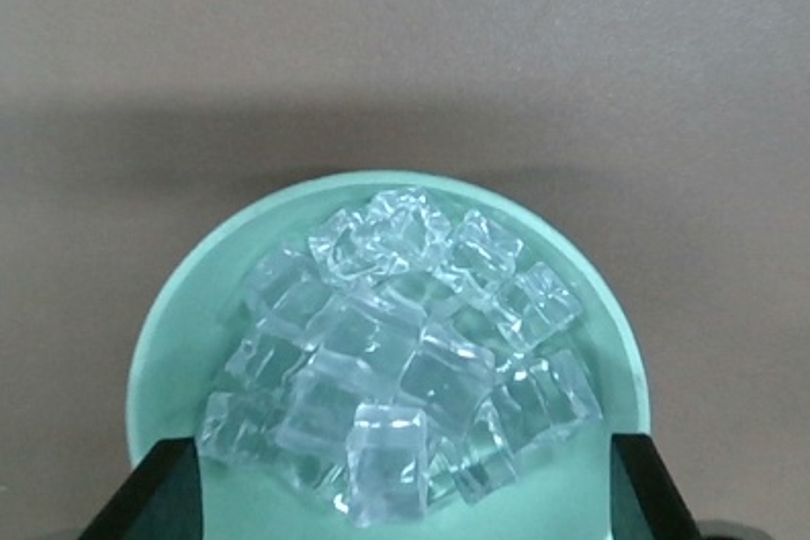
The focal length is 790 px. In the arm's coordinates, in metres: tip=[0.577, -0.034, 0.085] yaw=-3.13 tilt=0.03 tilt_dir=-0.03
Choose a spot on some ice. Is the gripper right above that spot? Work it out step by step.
Ice: pixel (393, 365)
Where the gripper would land: (421, 358)
Error right in the image ≈ -0.008 m
Error up in the image ≈ -0.002 m
Image right, in the arm's axes = (cos(yaw), sin(yaw)) = (cos(-3.13), sin(-3.13)) = (-1.000, -0.012)
Image up, in the arm's axes = (-sin(yaw), cos(yaw)) = (0.012, -1.000)
Move = error right * image right + error up * image up = -0.008 * (-1.000, -0.012) + (-0.002) * (0.012, -1.000) = (0.008, 0.002) m
Goal = tip + move = (0.577, -0.034) + (0.008, 0.002) = (0.585, -0.032) m
Length of the move = sqrt(0.008^2 + 0.002^2) = 0.008 m
Lined up (within 0.02 m)? 0.008 < 0.02, so yes
